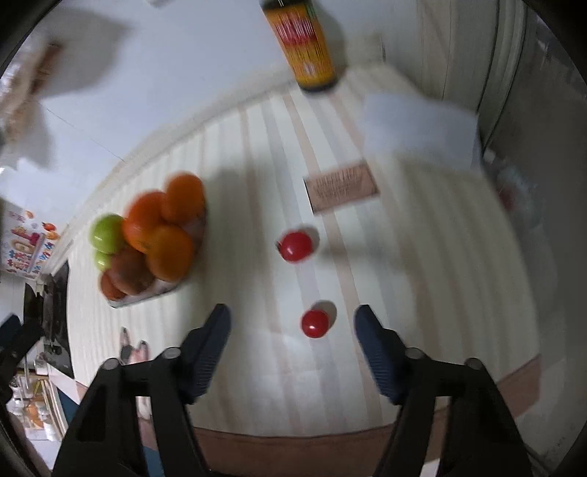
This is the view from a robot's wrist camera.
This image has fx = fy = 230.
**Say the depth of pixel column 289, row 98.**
29.5 cm

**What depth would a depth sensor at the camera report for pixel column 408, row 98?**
20.3 cm

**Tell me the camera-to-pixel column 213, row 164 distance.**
30.4 cm

